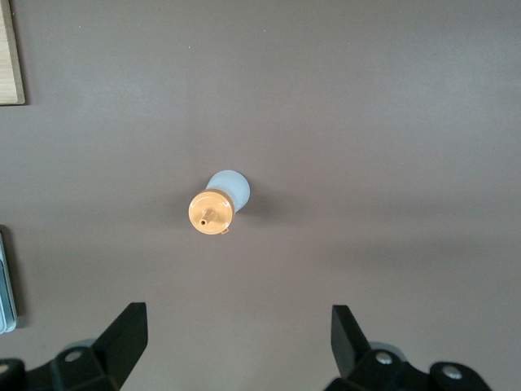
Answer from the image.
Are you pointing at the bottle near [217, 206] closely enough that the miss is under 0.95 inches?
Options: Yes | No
No

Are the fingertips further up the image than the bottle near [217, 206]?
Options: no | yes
no

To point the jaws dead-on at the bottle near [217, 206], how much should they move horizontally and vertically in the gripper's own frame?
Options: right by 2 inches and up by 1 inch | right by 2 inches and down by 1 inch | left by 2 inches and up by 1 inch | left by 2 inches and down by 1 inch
left by 2 inches and up by 1 inch

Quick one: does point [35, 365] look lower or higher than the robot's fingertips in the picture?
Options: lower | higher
lower

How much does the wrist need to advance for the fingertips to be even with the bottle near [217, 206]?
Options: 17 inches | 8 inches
8 inches

